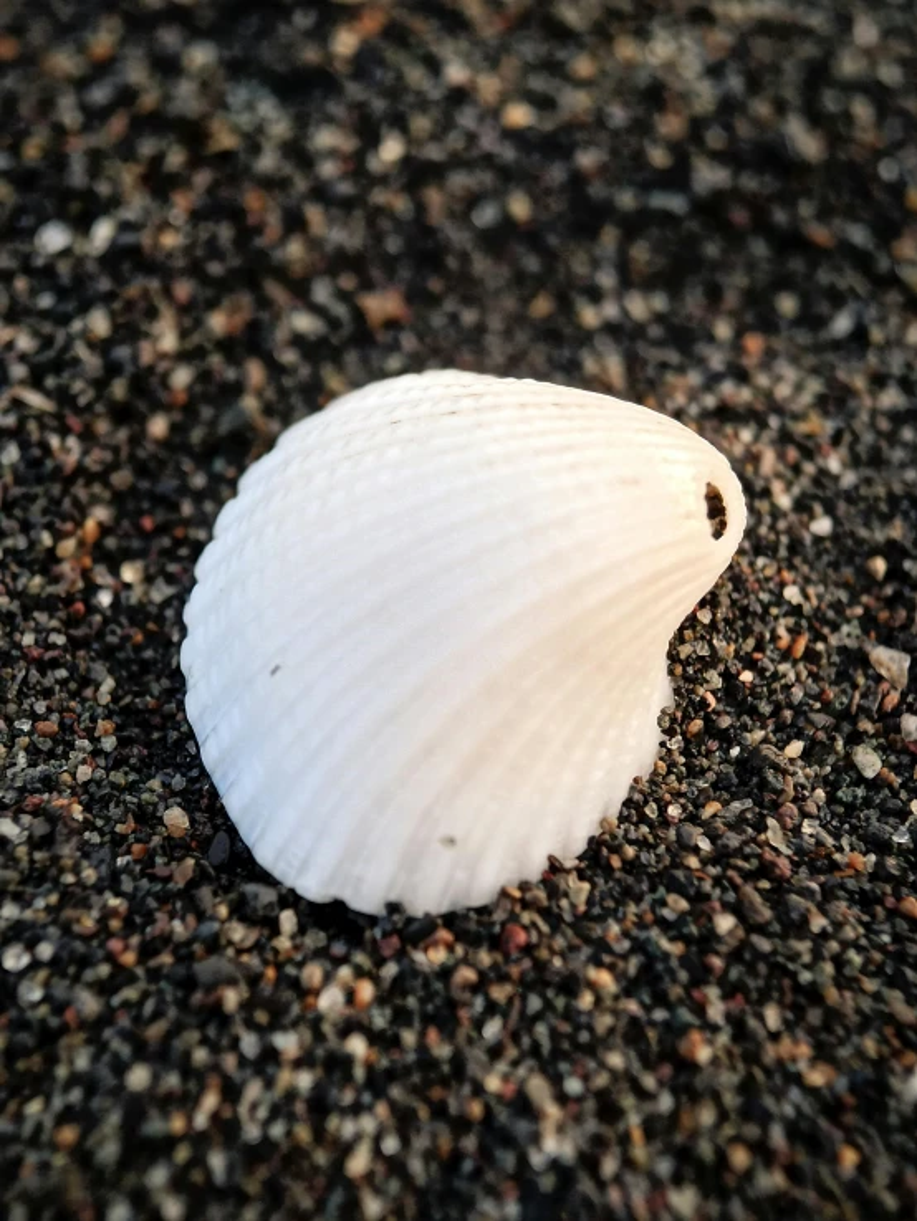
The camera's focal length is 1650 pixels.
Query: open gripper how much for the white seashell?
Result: 26 mm
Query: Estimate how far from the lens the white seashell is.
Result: 71 mm
